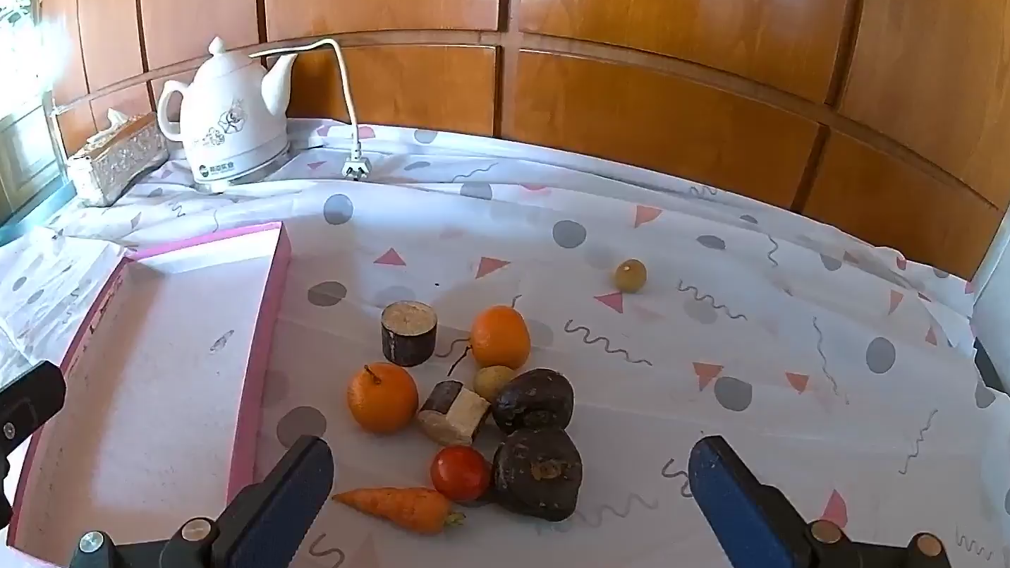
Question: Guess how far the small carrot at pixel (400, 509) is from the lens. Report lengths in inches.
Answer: Close to 7.3 in.

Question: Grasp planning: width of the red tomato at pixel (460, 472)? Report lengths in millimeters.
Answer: Just about 31 mm.

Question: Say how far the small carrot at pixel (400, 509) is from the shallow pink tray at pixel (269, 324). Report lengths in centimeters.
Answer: They're about 16.6 cm apart.

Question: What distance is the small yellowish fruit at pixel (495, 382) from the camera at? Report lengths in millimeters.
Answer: That's 245 mm.

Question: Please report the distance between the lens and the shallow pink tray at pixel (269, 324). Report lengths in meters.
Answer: Its depth is about 0.271 m.

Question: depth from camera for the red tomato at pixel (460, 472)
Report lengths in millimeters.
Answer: The camera is 200 mm from the red tomato at pixel (460, 472).

